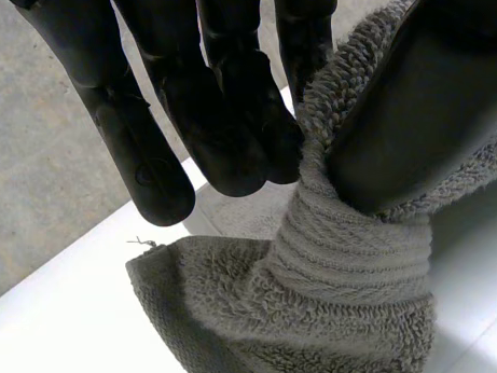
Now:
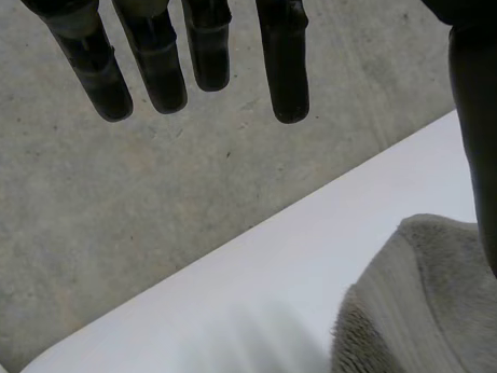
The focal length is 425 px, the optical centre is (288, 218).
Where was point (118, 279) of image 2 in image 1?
[55, 228]
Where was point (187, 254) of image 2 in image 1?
[117, 198]
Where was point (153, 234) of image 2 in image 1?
[82, 182]
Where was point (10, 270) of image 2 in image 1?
out of view
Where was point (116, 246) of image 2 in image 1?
[48, 197]
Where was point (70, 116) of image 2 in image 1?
out of view
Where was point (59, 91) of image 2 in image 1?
out of view
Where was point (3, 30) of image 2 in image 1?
out of view
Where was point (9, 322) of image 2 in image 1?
out of view
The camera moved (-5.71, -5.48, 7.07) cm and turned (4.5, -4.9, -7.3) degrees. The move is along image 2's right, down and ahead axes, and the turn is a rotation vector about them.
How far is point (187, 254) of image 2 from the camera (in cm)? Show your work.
In image 1: (117, 198)
Lens distortion: small
With the camera's turn undone = (117, 198) rotated by (-4.5, 4.9, 7.3) degrees = (160, 213)
Shift in y = 213 − 254 = -41 px
Pixels from centre = 213 − 218 = -5 px
Depth = (focal length × move down − pixels from centre × move ahead) ÷ shift = (425 × (-5.48) − (-5) × 7.07) ÷ (-41) = (-2329 − (-35.35)) ÷ (-41) = -2293.65 ÷ (-41) = 55.9 cm
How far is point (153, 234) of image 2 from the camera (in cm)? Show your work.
In image 1: (82, 182)
Lens distortion: small
With the camera's turn undone = (82, 182) rotated by (-4.5, 4.9, 7.3) degrees = (130, 194)
Shift in y = 194 − 234 = -40 px
Pixels from centre = 194 − 218 = -24 px
Depth = (focal length × move down − pixels from centre × move ahead) ÷ shift = (425 × (-5.48) − (-24) × 7.07) ÷ (-40) = (-2329 − (-169.68)) ÷ (-40) = -2159.32 ÷ (-40) = 54.0 cm
